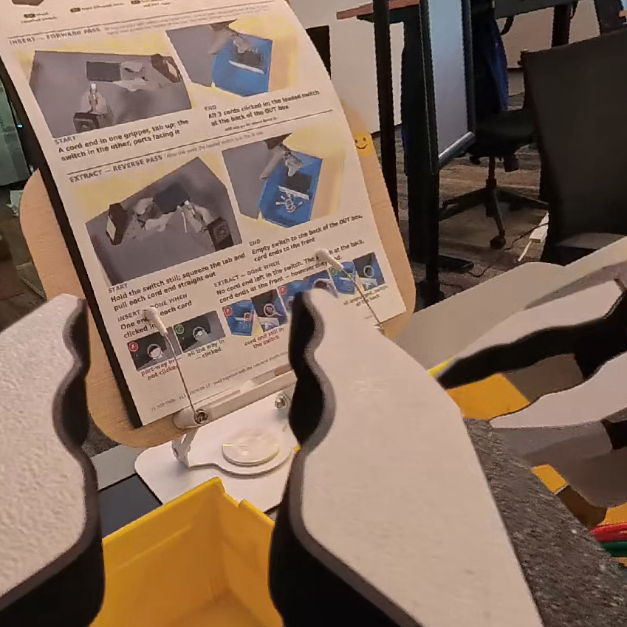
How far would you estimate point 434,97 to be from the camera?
108.5cm

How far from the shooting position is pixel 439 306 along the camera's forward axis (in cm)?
94.8

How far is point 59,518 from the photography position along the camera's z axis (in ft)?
0.22

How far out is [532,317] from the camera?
317 mm

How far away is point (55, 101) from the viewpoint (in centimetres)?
43.7

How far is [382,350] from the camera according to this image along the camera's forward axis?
11.1 centimetres
